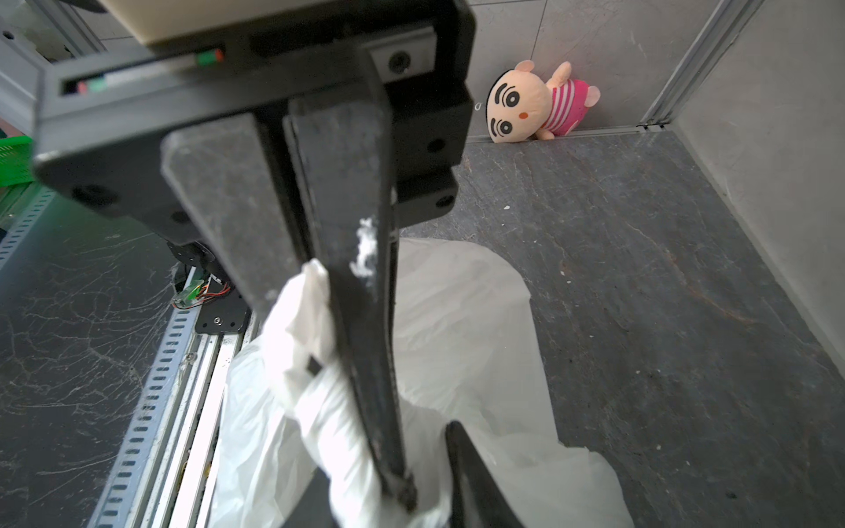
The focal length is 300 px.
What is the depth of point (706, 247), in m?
0.42
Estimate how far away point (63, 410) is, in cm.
37.6
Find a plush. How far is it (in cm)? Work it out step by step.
Pixel: (529, 105)
Edges: (486, 104), (600, 94)
Span in pixels = sqrt((600 - 486)^2 + (104 - 94)^2) = 114 px
Physical span: about 19.5 cm
Depth = focal length * physical span / span in pixels = 300 * 19.5 / 114 = 51.3 cm
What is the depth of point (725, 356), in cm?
34.7
